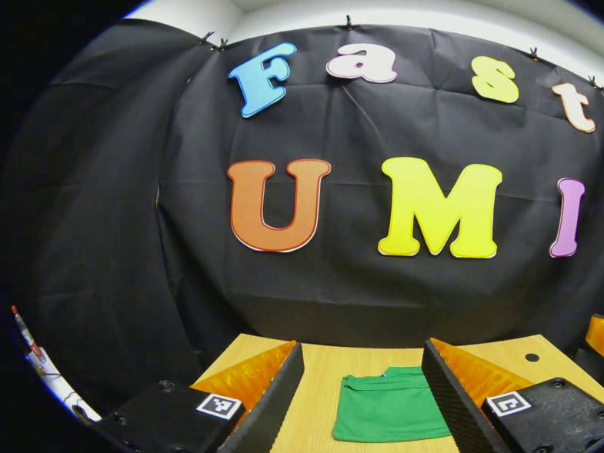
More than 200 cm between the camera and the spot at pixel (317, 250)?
Nope.
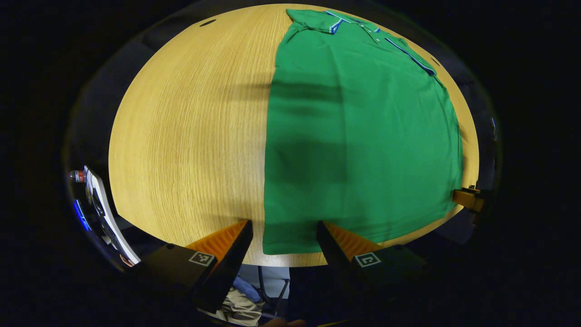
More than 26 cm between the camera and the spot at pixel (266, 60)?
Nope.
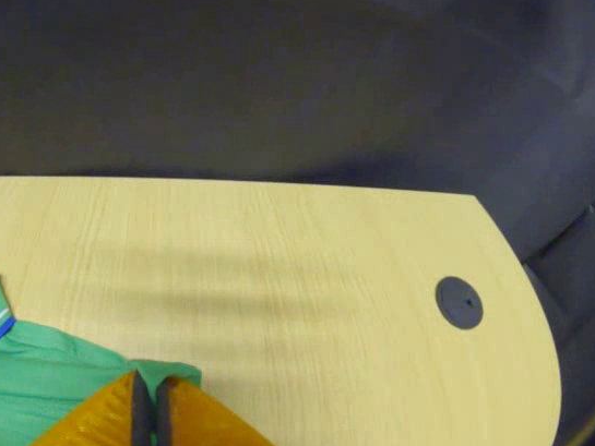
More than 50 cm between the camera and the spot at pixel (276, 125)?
Nope.
